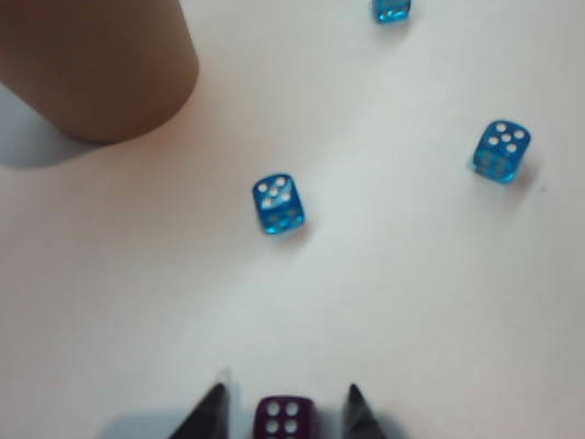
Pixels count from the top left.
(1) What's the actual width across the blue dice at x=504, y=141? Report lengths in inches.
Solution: 0.5 inches.
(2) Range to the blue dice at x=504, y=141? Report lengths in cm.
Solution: 12.9 centimeters.
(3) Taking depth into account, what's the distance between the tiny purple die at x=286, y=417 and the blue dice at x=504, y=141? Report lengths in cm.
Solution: 8.6 centimeters.
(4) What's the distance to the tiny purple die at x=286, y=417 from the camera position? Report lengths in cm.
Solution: 10.6 centimeters.
